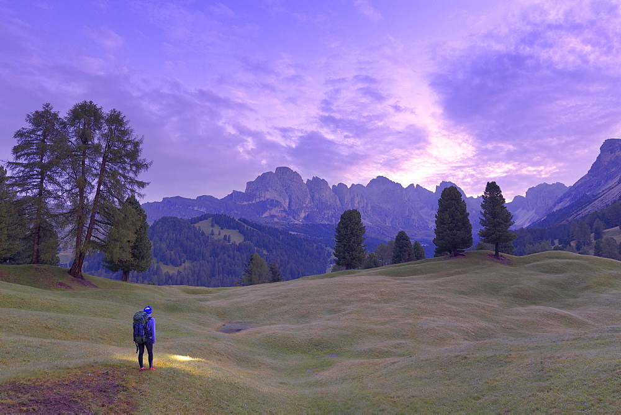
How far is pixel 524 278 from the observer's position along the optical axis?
5359 cm

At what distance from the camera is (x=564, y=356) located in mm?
16984

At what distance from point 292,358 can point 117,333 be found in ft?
46.2

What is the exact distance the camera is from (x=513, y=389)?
47.6 feet

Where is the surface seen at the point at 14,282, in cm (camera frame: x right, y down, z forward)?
(-3364, 851, 3531)

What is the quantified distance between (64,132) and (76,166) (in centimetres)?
583

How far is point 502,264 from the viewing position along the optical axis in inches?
2506

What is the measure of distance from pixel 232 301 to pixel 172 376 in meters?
34.5

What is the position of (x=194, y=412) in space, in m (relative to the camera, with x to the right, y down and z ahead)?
(-4.68, 8.27, 12.56)

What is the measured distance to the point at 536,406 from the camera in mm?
12312

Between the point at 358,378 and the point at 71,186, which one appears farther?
the point at 71,186

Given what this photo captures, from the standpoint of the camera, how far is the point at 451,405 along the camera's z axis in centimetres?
1484

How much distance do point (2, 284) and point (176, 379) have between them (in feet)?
99.2

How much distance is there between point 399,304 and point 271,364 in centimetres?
2335

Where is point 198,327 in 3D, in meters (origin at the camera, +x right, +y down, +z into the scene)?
(-11.97, 12.77, 33.19)

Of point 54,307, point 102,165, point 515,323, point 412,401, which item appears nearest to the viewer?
point 412,401

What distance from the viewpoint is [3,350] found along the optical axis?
1470 centimetres

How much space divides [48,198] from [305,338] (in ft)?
127

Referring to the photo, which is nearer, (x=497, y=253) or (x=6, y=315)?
(x=6, y=315)

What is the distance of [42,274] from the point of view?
38.2m

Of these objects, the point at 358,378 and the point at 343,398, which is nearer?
the point at 343,398

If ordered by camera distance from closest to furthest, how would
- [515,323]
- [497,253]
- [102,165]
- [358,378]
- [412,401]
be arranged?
[412,401], [358,378], [515,323], [102,165], [497,253]

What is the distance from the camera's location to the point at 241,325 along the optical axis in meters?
37.0
